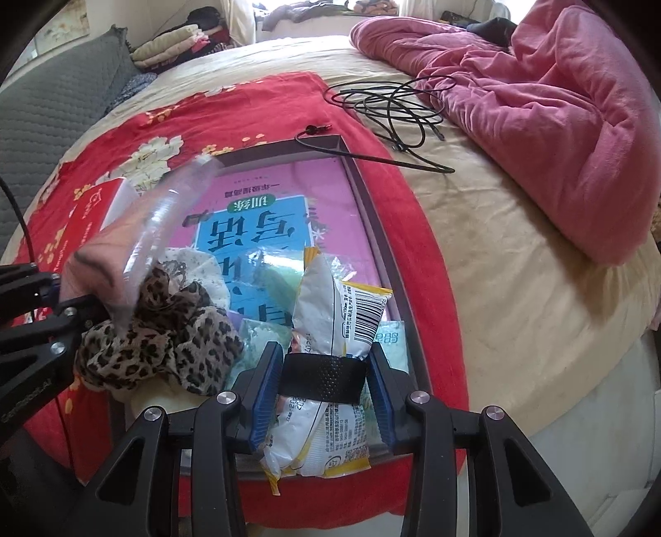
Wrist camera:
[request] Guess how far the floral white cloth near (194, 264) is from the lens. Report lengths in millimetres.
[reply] approx. 196 mm
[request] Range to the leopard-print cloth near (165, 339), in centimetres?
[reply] approx. 10.8 cm
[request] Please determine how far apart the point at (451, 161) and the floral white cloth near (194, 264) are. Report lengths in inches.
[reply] approx. 13.2 in
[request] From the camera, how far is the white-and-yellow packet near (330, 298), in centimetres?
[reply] approx. 10.0 cm
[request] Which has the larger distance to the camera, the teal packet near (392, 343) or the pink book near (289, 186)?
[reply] the pink book
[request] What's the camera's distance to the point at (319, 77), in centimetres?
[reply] approx. 46.1 cm
